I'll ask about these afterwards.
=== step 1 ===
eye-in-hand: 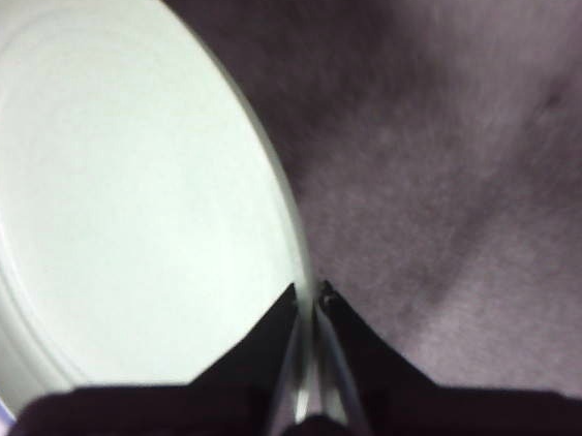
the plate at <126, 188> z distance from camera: 17.1 cm
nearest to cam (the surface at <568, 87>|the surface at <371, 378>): The surface at <371, 378>
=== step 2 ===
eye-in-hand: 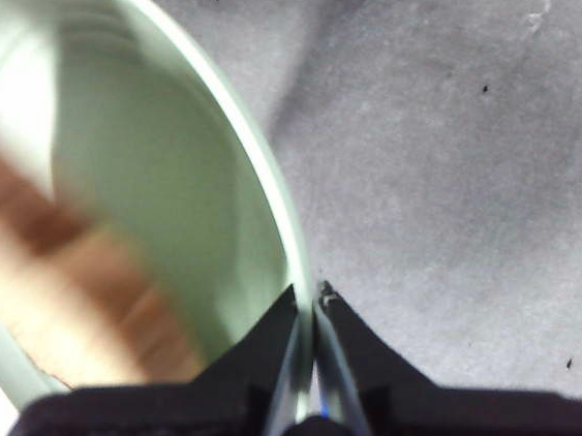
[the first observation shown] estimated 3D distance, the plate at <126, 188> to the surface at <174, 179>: 2.3 cm
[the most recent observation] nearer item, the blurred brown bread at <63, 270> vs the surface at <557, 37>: The blurred brown bread at <63, 270>
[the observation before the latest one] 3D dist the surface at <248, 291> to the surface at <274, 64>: 9.2 cm
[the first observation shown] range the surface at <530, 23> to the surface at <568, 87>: 2.5 cm
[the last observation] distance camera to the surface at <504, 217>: 27.7 cm
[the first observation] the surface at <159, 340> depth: 18.5 cm
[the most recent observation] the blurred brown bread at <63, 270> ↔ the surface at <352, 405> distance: 13.4 cm
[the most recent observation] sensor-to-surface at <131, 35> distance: 15.7 cm
